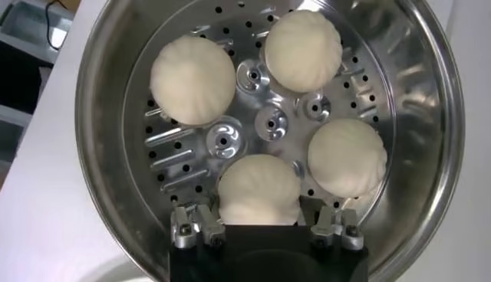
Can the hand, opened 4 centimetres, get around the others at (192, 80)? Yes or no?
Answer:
No
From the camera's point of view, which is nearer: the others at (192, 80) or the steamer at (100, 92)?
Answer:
The steamer
